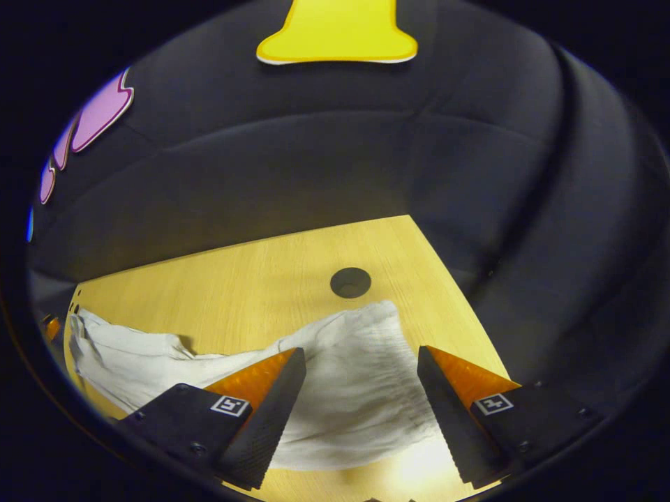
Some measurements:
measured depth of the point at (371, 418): 13.9 centimetres
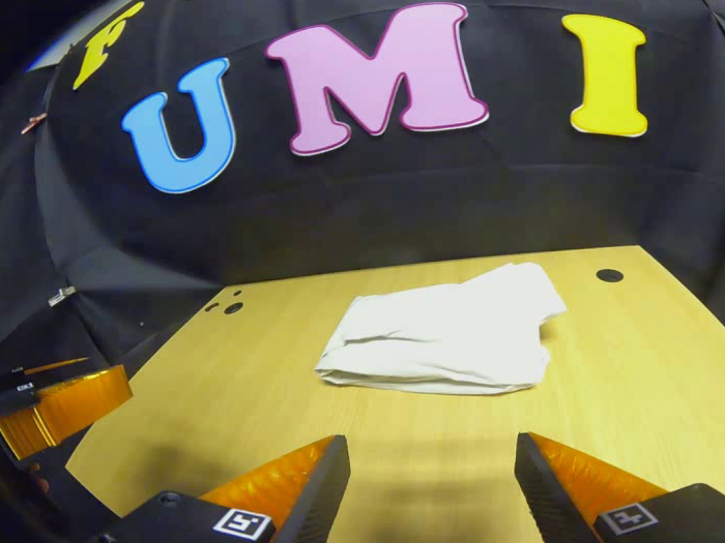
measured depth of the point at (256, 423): 41.4 centimetres
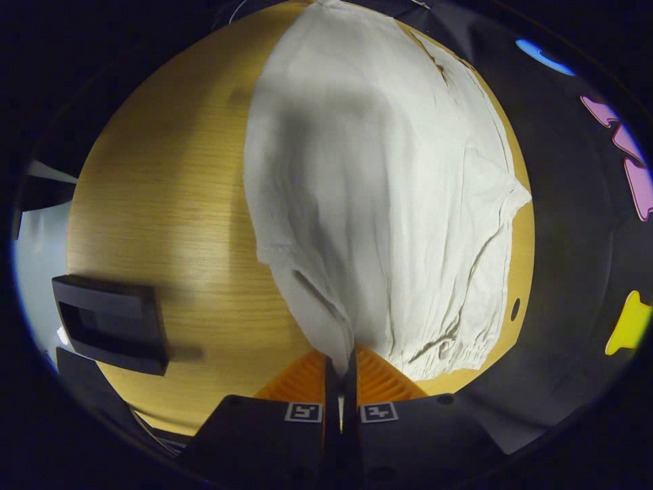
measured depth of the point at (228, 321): 11.2 centimetres
